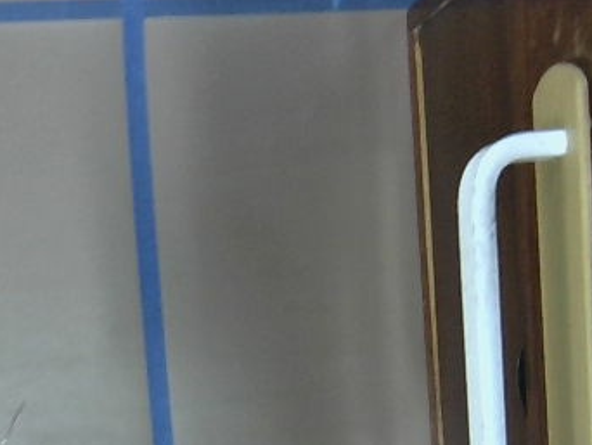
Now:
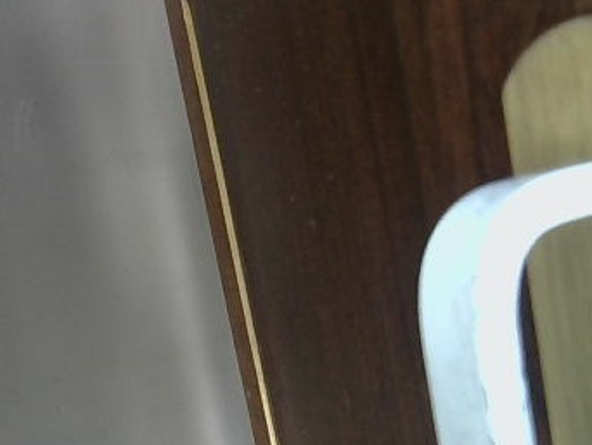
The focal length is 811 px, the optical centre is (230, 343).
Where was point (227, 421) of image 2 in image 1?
[407, 319]
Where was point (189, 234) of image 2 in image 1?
[400, 194]
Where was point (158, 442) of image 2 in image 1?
[358, 322]
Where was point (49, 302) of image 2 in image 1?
[306, 222]
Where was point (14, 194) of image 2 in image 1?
[296, 156]
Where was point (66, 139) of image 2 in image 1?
[332, 127]
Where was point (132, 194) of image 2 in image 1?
[367, 164]
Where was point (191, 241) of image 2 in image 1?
[400, 198]
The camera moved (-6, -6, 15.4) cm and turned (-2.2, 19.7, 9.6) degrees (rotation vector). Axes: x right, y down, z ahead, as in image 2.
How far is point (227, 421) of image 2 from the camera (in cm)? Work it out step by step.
In image 1: (407, 319)
Lens distortion: small
Corrected for the turn = (407, 319) rotated by (2.2, -19.7, -9.6) degrees = (117, 283)
Parallax in y = 283 - 421 = -138 px
Pixels from centre = 283 - 343 = -60 px
Depth = (focal length · move down - pixels from centre · move ahead) / parallax = (811 · (-6) - (-60) · 15.4) / (-138) = (-4866 - (-924)) / (-138) = -3942 / (-138) = 28.6 cm
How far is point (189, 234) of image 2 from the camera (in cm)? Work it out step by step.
In image 1: (400, 194)
Lens distortion: small
Corrected for the turn = (400, 194) rotated by (2.2, -19.7, -9.6) degrees = (90, 160)
Parallax in x = 90 - 189 = -99 px
Pixels from centre = 90 - 230 = -140 px
Depth = (focal length · move right - pixels from centre · move ahead) / parallax = (811 · (-6) - (-140) · 15.4) / (-99) = (-4866 - (-2156)) / (-99) = -2710 / (-99) = 27.4 cm
